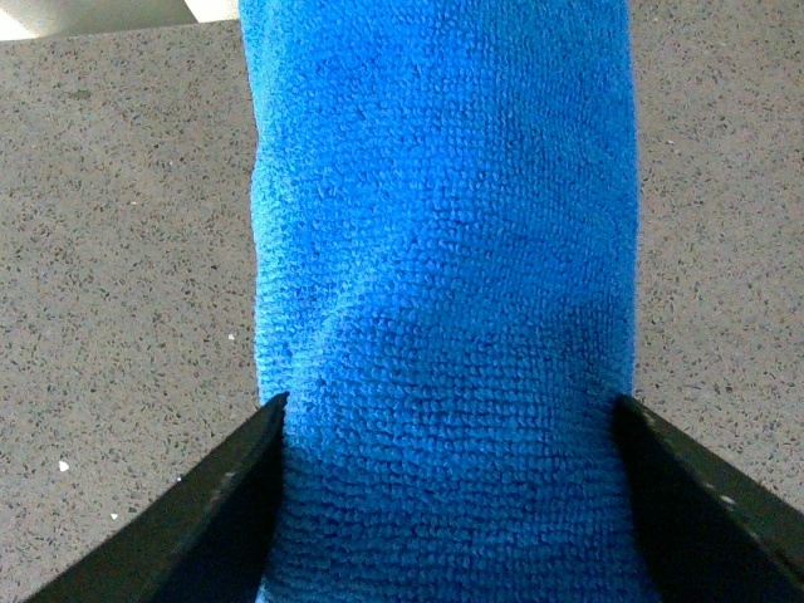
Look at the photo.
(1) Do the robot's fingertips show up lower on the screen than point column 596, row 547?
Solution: no
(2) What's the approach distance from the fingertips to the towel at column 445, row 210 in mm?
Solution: 10
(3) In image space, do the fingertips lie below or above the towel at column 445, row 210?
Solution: below
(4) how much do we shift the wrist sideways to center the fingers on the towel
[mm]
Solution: 1 left
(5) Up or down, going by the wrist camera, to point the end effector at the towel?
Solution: up
